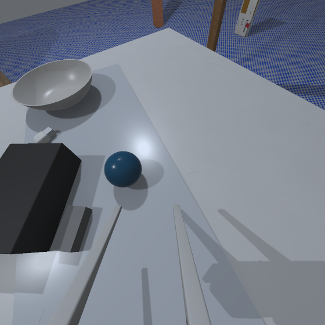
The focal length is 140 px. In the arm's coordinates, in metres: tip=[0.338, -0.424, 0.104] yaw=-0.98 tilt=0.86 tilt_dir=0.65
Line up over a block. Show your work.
Block: at (72, 229)
Where the gripper would land if lowered straight down: (154, 217)
Gap right in the image ≈ -0.111 m
Gap up in the image ≈ -0.016 m
Image right, in the arm's axes = (cos(yaw), sin(yaw)) = (cos(-0.98), sin(-0.98)) = (0.557, -0.830)
Image up, in the arm's axes = (-sin(yaw), cos(yaw)) = (0.830, 0.557)
Move = gap right * image right + gap up * image up = -0.111 * (0.557, -0.830) + (-0.016) * (0.830, 0.557) = (-0.075, 0.083) m
Target = tip + move = (0.338, -0.424) + (-0.075, 0.083) = (0.263, -0.341) m
Distance to move = sqrt((-0.075)^2 + 0.083^2) = 0.112 m
Lined up before moving (within 0.02 m)? 0.112 >= 0.02, so no
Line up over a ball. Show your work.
Ball: at (122, 169)
Where the gripper would land if lowered straight down: (154, 217)
Gap right in the image ≈ -0.040 m
Gap up in the image ≈ 0.056 m
Image right, in the arm's axes = (cos(yaw), sin(yaw)) = (cos(-0.98), sin(-0.98)) = (0.557, -0.830)
Image up, in the arm's axes = (-sin(yaw), cos(yaw)) = (0.830, 0.557)
Move = gap right * image right + gap up * image up = -0.040 * (0.557, -0.830) + 0.056 * (0.830, 0.557) = (0.024, 0.064) m
Target = tip + move = (0.338, -0.424) + (0.024, 0.064) = (0.362, -0.360) m
Distance to move = sqrt(0.024^2 + 0.064^2) = 0.068 m
Lined up before moving (within 0.02 m)? 0.068 >= 0.02, so no
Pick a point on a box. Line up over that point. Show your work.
Box: at (33, 194)
Where the gripper would land if lowered straight down: (154, 217)
Gap right in the image ≈ -0.150 m
Gap up in the image ≈ 0.022 m
Image right, in the arm's axes = (cos(yaw), sin(yaw)) = (cos(-0.98), sin(-0.98)) = (0.557, -0.830)
Image up, in the arm's axes = (-sin(yaw), cos(yaw)) = (0.830, 0.557)
Move = gap right * image right + gap up * image up = -0.150 * (0.557, -0.830) + 0.022 * (0.830, 0.557) = (-0.065, 0.137) m
Target = tip + move = (0.338, -0.424) + (-0.065, 0.137) = (0.273, -0.287) m
Distance to move = sqrt((-0.065)^2 + 0.137^2) = 0.152 m
Lined up before moving (within 0.02 m)? 0.152 >= 0.02, so no
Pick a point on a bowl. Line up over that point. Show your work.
Bowl: at (54, 85)
Where the gripper would land if lowered straight down: (154, 217)
Gap right in the image ≈ -0.277 m
Gap up in the image ≈ 0.340 m
Image right, in the arm's axes = (cos(yaw), sin(yaw)) = (cos(-0.98), sin(-0.98)) = (0.557, -0.830)
Image up, in the arm's axes = (-sin(yaw), cos(yaw)) = (0.830, 0.557)
Move = gap right * image right + gap up * image up = -0.277 * (0.557, -0.830) + 0.340 * (0.830, 0.557) = (0.128, 0.419) m
Target = tip + move = (0.338, -0.424) + (0.128, 0.419) = (0.466, -0.005) m
Distance to move = sqrt(0.128^2 + 0.419^2) = 0.438 m
Lined up before moving (within 0.02 m)? 0.438 >= 0.02, so no
